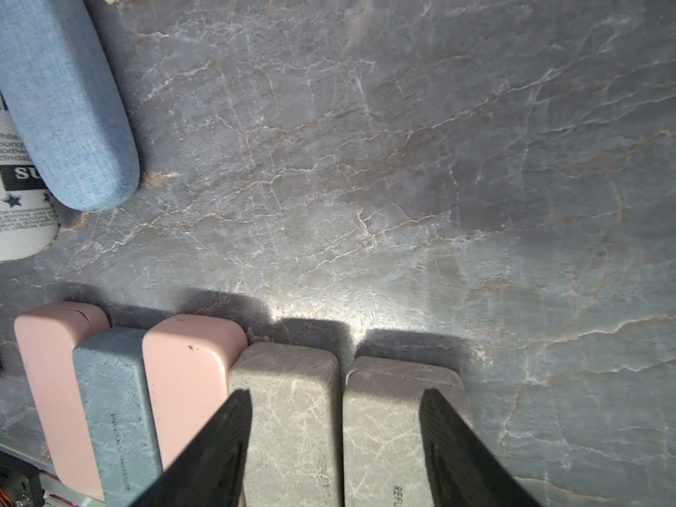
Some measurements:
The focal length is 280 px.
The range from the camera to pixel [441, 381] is 15.6 cm.
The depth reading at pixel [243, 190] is 17.9 cm.
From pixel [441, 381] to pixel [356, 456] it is 6.1 cm.
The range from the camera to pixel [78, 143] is 15.9 cm.
